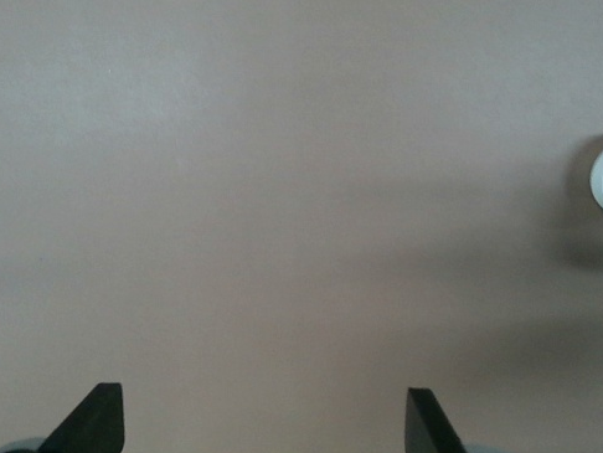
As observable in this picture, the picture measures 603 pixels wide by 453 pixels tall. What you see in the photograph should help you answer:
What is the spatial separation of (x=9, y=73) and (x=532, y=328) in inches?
29.07

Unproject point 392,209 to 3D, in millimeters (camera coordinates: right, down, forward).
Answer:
(115, -22, 611)

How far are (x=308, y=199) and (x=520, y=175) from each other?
0.268 metres

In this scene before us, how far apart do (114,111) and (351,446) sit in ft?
1.787

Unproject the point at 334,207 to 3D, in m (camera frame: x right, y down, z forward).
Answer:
(0.041, -0.023, 0.609)

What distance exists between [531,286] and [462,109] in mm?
248

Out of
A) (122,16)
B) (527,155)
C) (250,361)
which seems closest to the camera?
(122,16)

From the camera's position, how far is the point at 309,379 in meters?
0.648

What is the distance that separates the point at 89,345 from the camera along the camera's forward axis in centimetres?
63.5

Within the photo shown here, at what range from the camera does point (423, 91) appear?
587 millimetres

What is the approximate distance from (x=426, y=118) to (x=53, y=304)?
53.4 centimetres

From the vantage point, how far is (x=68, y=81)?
0.576 meters

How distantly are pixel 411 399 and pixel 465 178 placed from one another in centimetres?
50.8

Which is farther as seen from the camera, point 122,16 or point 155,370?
point 155,370

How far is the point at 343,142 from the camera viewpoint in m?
0.595

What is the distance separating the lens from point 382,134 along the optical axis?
595 millimetres

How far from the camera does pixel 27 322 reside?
0.627m

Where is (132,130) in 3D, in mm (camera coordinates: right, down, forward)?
(-208, -117, 588)

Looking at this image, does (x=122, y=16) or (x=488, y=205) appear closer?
(x=122, y=16)

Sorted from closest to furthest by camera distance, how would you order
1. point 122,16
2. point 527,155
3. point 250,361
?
point 122,16 < point 527,155 < point 250,361

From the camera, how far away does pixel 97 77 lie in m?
0.576

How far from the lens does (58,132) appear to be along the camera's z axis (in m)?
0.586

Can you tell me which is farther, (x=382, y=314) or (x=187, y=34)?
(x=382, y=314)
